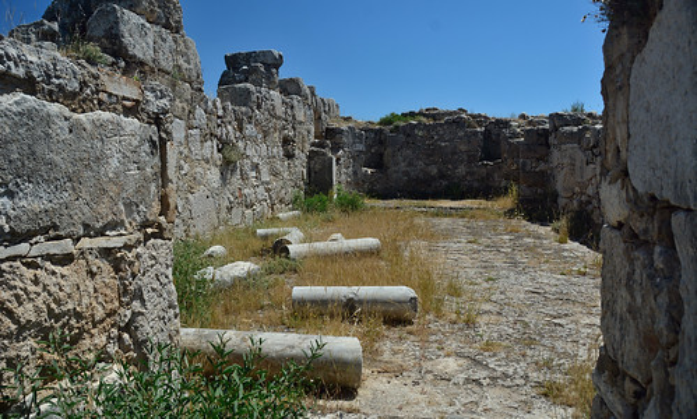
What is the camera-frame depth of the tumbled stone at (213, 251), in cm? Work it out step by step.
Opposite edges: (202, 254), (227, 252)
Physical span parallel to the image plane ≈ 31.7 cm
Apparent span = √((227 − 202)² + (254 − 252)²) = 25 px
Focal length ≈ 510 px
Depth = focal length × physical span ÷ apparent span = 510 × 31.7 ÷ 25 = 646.7 cm
